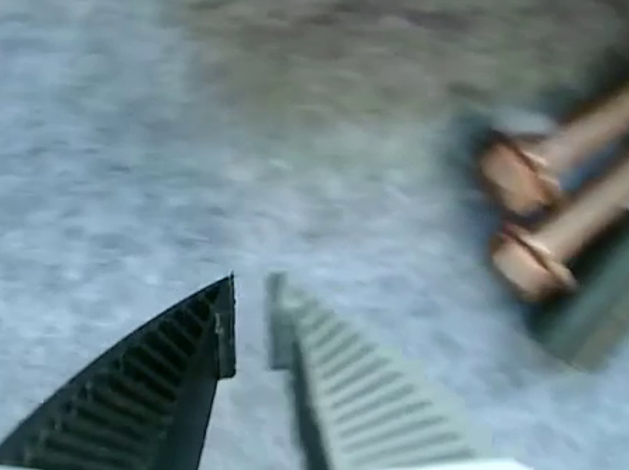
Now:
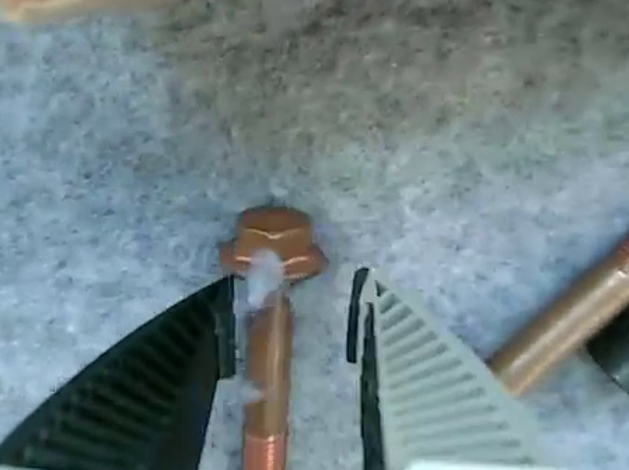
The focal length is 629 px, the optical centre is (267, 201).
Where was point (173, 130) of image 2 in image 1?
[188, 96]
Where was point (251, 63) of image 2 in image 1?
[267, 43]
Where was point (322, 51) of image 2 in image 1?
[332, 39]
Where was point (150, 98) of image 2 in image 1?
[173, 66]
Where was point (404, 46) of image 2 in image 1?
[405, 42]
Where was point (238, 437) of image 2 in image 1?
hidden
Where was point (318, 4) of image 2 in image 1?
out of view
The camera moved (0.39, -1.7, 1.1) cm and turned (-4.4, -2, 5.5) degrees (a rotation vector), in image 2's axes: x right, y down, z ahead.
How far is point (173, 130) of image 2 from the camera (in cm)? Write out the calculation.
Match in image 1: (188, 96)
Lens distortion: small
Corrected for the turn = (188, 96) rotated by (4.4, 2, -5.5) degrees = (197, 53)
Parallax in y = 53 − 130 = -77 px
Pixels from centre = 53 − 201 = -148 px
Depth = (focal length × move down − pixels from centre × move ahead) ÷ parallax = (629 × (-1.7) − (-148) × 1.1) ÷ (-77) = (-1069.3 − (-162.8)) ÷ (-77) = -906.5 ÷ (-77) = 11.8 cm
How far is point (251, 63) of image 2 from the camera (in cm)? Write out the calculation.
Match in image 1: (267, 43)
Lens distortion: small
Corrected for the turn = (267, 43) rotated by (4.4, 2, -5.5) degrees = (271, -10)
Parallax in y = -10 − 63 = -73 px
Pixels from centre = -10 − 201 = -211 px
Depth = (focal length × move down − pixels from centre × move ahead) ÷ parallax = (629 × (-1.7) − (-211) × 1.1) ÷ (-73) = (-1069.3 − (-232.1)) ÷ (-73) = -837.2 ÷ (-73) = 11.5 cm
